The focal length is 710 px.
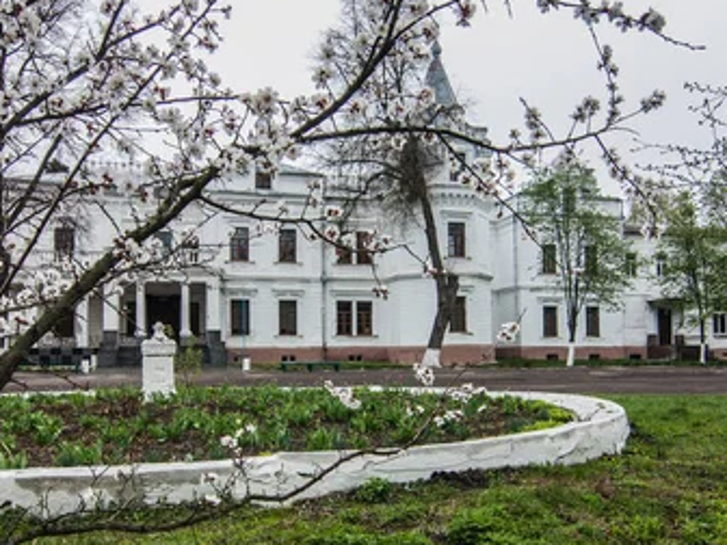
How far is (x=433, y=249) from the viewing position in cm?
2545

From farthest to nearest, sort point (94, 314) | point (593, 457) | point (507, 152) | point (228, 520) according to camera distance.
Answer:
point (94, 314) > point (593, 457) > point (228, 520) > point (507, 152)

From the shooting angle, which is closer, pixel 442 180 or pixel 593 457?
pixel 593 457

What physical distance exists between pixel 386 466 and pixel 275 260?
3088 centimetres

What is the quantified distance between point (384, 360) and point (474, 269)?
6.20 m

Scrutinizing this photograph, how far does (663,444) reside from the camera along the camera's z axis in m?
6.90

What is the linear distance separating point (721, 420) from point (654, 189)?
22.3ft

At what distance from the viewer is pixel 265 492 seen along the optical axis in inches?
182

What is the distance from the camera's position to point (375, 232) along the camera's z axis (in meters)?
3.15

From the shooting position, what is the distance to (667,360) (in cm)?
3528

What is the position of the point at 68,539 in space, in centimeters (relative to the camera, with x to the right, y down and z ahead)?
(-156, 141, 362)

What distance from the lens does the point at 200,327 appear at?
34.8 meters

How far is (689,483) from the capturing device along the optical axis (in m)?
5.19

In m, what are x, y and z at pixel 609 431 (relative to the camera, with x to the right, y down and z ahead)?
(2.20, 1.43, 6.33)

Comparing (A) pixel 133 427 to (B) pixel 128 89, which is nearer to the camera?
(B) pixel 128 89

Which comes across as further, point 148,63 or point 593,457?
point 593,457

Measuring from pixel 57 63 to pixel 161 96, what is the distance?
552mm

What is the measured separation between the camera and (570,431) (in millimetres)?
5816

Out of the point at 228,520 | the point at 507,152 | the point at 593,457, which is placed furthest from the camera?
the point at 593,457

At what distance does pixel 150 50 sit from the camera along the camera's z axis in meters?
2.95

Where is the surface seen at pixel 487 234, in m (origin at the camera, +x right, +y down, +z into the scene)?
(6.27, -1.85, 36.46)

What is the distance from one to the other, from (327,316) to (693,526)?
31462 millimetres

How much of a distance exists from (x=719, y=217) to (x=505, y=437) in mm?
2451
